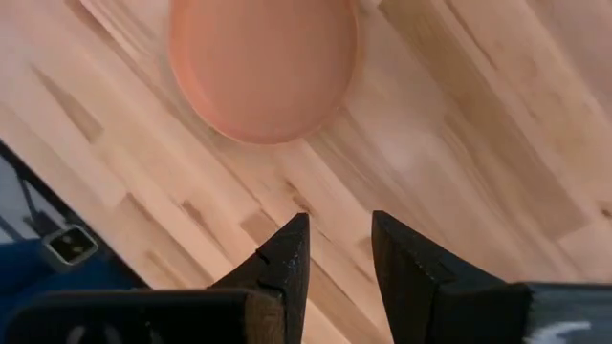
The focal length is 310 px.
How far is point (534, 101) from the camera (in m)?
0.275
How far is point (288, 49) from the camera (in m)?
0.302
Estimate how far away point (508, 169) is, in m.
0.298
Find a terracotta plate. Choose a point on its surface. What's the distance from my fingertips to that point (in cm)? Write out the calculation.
Where the fingertips would meet: at (341, 225), depth ≈ 10.9 cm
Terracotta plate: at (264, 52), depth ≈ 30.8 cm
Forward = object depth - fingertip depth = 30.8 - 10.9 = 19.9 cm
Right of the fingertips ≈ -5.7 cm
Down from the fingertips ≈ -13.9 cm
Distance = √(forward² + right² + down²) = √(19.9² + (-5.7)² + (-13.9)²) = 24.9 cm
